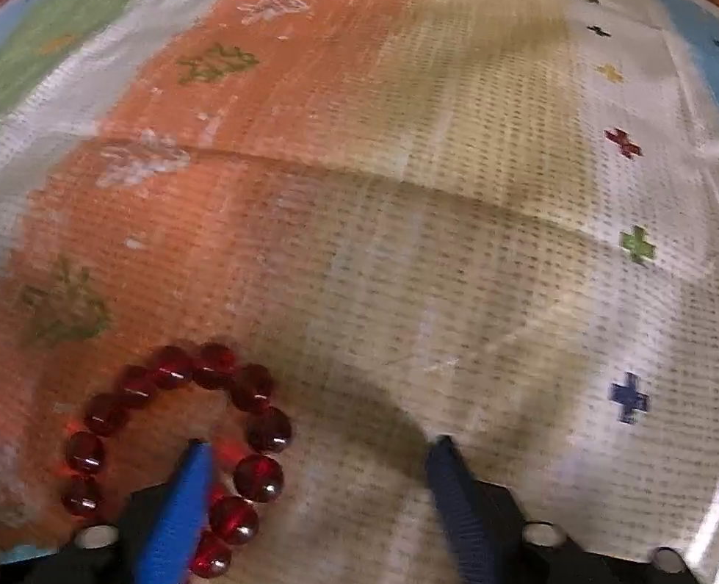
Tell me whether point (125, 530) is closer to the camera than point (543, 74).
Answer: Yes.
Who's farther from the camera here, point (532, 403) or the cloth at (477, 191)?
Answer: The cloth at (477, 191).
